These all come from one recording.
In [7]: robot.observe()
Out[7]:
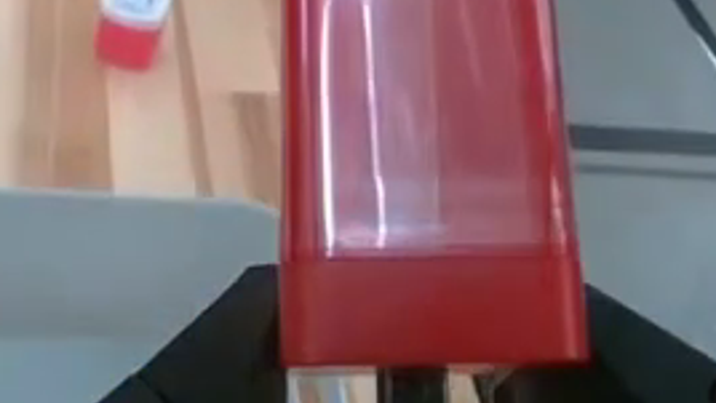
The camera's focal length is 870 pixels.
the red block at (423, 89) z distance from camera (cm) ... 8
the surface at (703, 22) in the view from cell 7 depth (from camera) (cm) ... 236
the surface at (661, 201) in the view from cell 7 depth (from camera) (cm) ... 185
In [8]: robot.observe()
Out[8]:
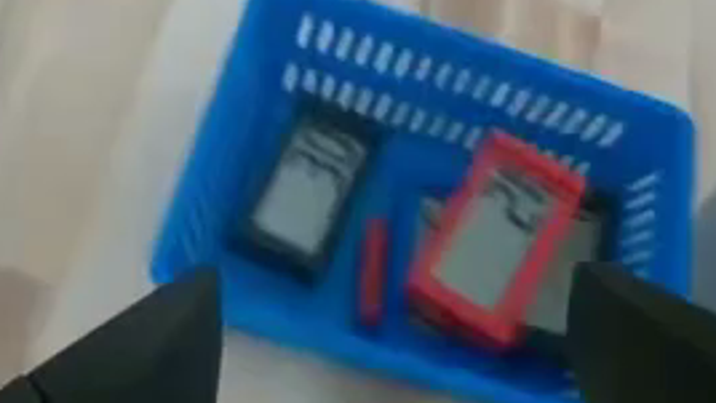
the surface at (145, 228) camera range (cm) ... 29
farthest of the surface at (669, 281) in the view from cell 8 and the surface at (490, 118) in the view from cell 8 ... surface at (490, 118) in the view from cell 8
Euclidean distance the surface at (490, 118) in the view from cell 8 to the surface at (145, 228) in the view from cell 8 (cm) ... 13
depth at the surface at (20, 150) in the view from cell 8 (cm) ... 30
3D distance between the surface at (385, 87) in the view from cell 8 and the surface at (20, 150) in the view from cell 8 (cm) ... 13
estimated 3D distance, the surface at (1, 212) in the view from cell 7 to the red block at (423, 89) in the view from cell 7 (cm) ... 21
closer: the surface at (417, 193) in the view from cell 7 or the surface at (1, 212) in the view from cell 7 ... surface at (417, 193) in the view from cell 7
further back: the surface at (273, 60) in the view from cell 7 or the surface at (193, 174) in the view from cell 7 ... surface at (273, 60) in the view from cell 7
